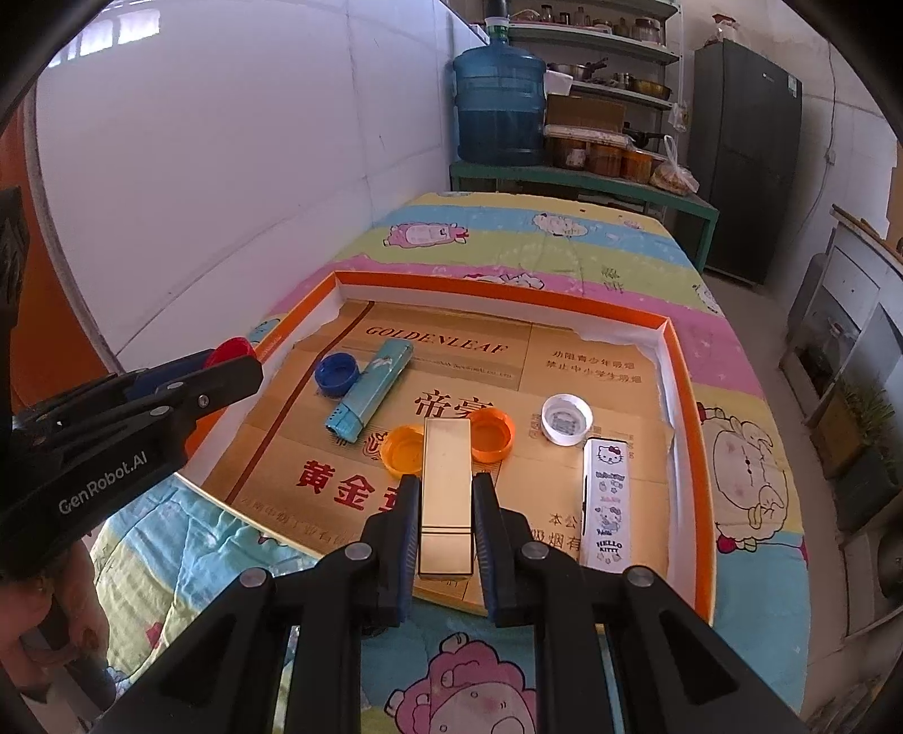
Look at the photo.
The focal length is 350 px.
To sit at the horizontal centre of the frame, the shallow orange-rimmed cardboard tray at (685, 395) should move left.
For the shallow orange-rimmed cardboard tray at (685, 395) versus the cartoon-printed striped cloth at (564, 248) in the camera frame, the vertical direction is down.
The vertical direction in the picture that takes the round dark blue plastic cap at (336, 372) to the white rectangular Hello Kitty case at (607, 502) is down.
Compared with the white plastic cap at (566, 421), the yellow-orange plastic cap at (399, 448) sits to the left in the photo.
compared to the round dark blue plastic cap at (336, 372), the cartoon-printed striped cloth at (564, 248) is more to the right in this shot.
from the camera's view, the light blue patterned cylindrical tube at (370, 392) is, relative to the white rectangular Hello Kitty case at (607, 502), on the left.
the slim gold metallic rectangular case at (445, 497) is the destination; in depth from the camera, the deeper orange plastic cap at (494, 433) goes closer
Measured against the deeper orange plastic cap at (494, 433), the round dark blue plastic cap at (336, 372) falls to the left in the image.
